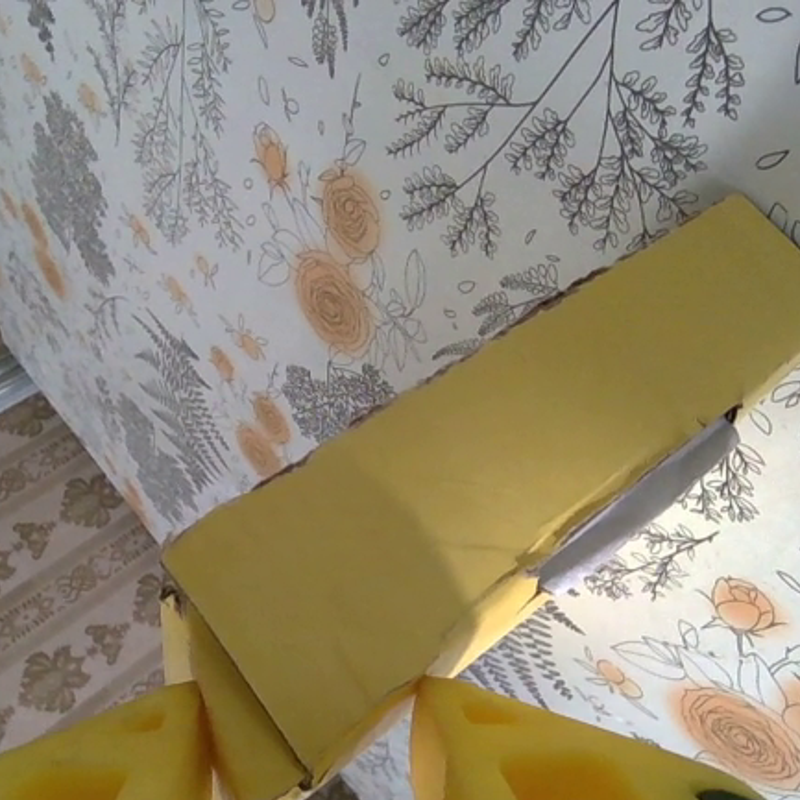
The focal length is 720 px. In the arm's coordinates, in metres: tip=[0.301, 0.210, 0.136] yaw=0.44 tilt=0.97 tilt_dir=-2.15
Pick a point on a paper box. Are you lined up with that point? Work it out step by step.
Paper box: pixel (385, 558)
Going straight down, the gripper lands at: (791, 312)
Gap right in the picture ~ -0.006 m
Gap up in the picture ~ 0.016 m, ignoring height (the point only appears below the landing spot because of the viewpoint)
Picture right, in the arm's axes = (cos(yaw), sin(yaw)) = (cos(0.44), sin(0.44)) = (0.905, 0.426)
Picture up, in the arm's axes = (-sin(yaw), cos(yaw)) = (-0.426, 0.905)
Move = gap right * picture right + gap up * picture up = -0.006 * (0.905, 0.426) + 0.016 * (-0.426, 0.905) = (-0.012, 0.012) m
New position = tip + move = (0.301, 0.210) + (-0.012, 0.012) = (0.289, 0.222) m
Length of the move = sqrt((-0.012)**2 + 0.012**2) = 0.017 m
Lined up (within 0.02 m)? 0.017 < 0.02, so yes
